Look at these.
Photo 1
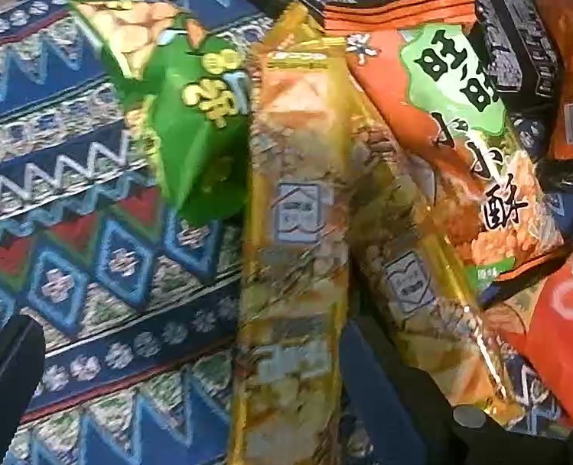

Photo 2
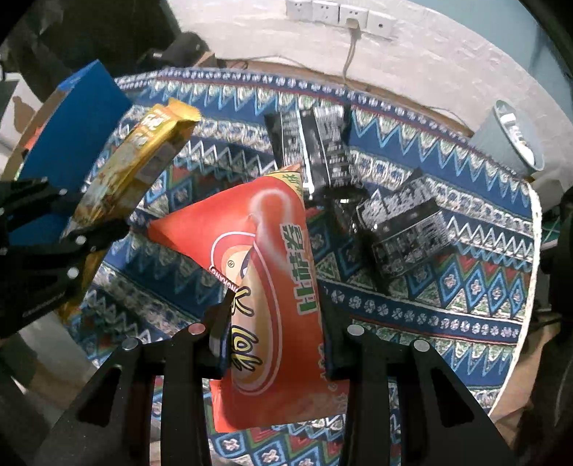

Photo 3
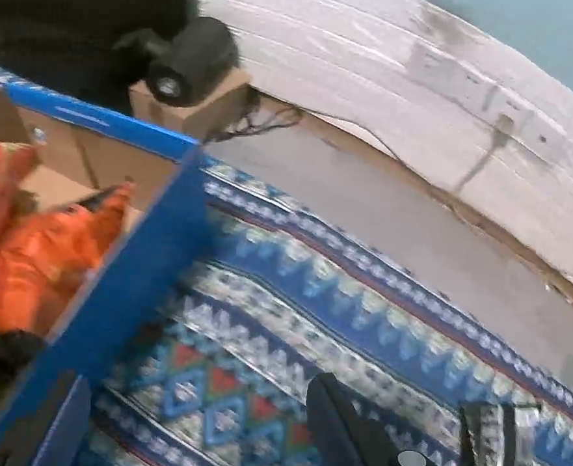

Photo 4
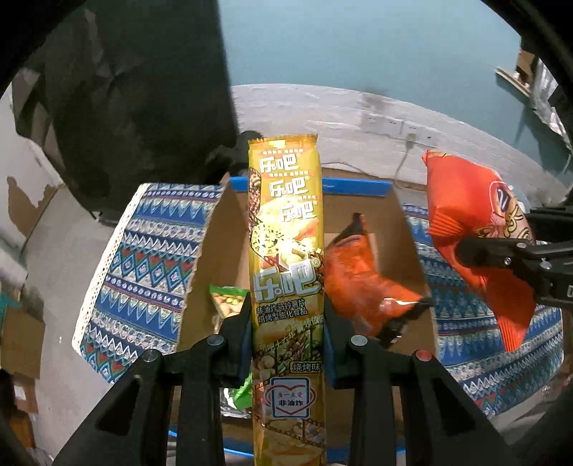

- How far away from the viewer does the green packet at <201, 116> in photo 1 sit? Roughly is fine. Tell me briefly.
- Maybe 181 mm.
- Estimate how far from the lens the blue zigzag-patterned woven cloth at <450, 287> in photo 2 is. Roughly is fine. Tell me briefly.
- Around 176 mm.
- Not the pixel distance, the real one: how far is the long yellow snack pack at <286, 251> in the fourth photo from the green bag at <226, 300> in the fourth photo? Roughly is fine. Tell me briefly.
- roughly 142 mm
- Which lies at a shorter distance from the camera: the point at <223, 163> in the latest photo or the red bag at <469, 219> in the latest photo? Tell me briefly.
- That's the red bag at <469, 219> in the latest photo.
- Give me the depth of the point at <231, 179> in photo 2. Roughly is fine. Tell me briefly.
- Maybe 219 mm.
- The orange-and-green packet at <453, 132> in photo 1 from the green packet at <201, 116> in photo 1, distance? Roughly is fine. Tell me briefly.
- It's about 109 mm.
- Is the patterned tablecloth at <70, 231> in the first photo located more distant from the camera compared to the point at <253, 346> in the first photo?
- Yes
